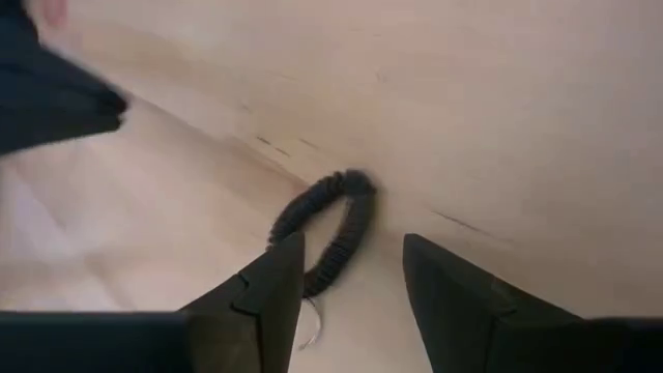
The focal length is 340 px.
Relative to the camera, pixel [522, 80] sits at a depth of 3.9 inches.
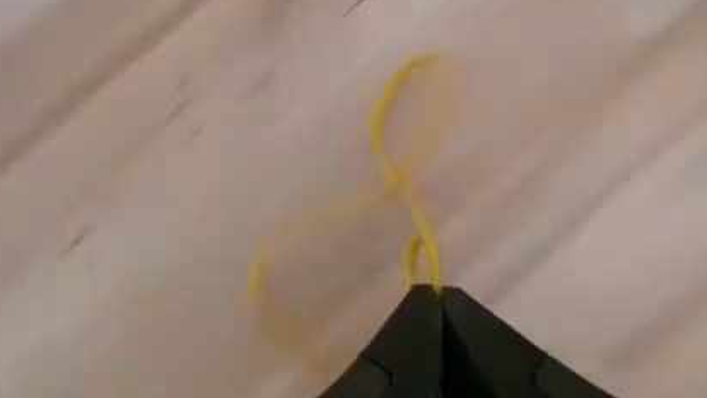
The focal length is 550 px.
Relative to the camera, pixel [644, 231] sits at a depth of 5.6 inches.
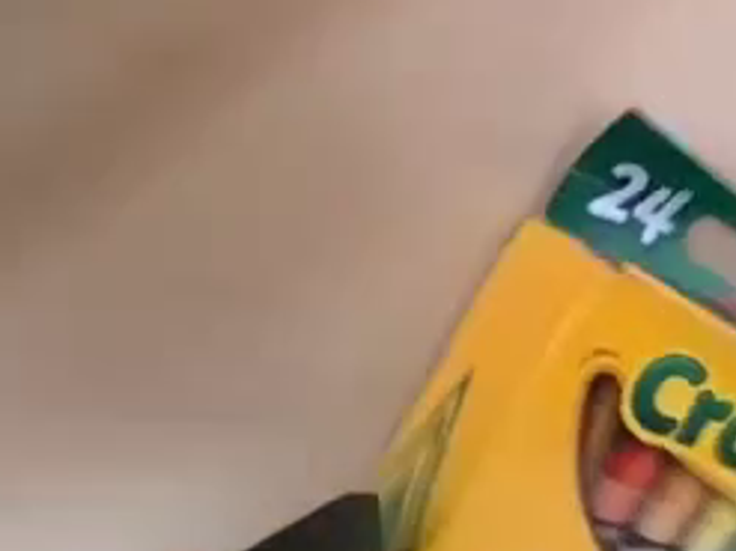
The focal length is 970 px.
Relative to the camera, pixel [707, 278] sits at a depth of 4.9 inches.
